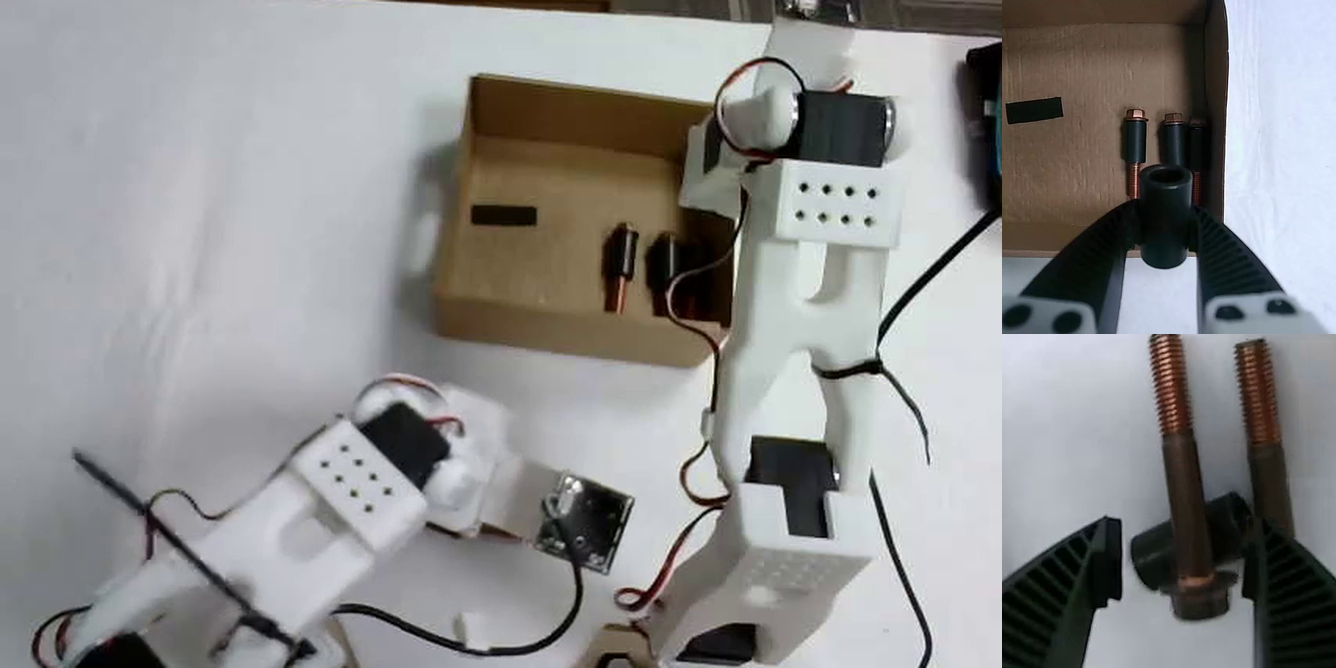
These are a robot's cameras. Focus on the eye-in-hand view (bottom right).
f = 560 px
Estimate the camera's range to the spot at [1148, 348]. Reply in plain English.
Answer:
About 15.2 cm from the camera.
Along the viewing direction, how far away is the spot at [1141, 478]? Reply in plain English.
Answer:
Its depth is about 16.8 cm.
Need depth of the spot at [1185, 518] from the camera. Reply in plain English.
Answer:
Somewhere near 14.4 cm.
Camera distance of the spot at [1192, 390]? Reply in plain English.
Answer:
Roughly 15.3 cm from the viewpoint.
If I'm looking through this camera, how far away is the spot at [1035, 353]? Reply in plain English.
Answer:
Somewhere near 16.2 cm.
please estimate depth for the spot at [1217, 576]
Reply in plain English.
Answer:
About 14.6 cm from the camera.
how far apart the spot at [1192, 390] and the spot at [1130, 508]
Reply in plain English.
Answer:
Best guess: 4.3 cm.
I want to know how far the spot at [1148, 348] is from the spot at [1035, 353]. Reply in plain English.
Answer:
3.5 cm or so.
